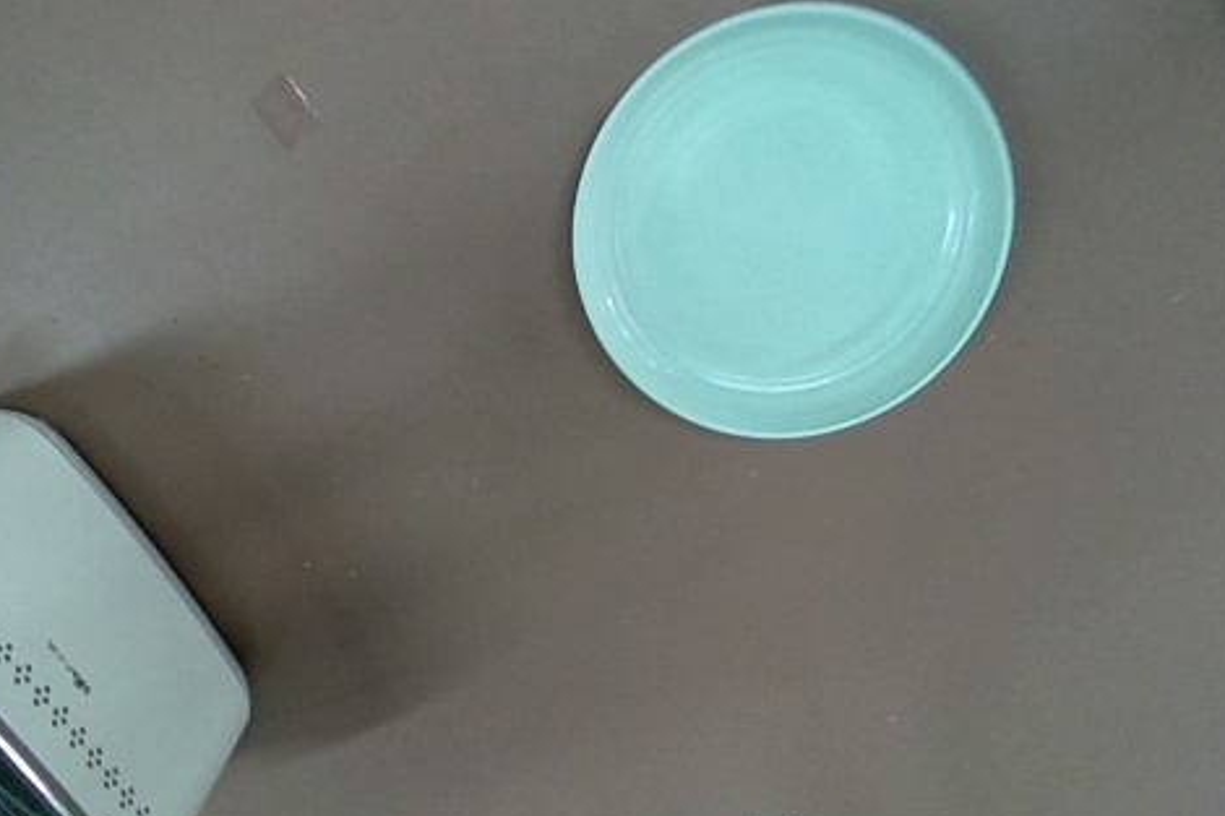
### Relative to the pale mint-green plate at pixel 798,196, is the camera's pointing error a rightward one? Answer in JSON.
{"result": "no"}

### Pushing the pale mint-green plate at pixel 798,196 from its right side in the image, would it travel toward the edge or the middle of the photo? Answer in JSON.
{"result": "the middle"}

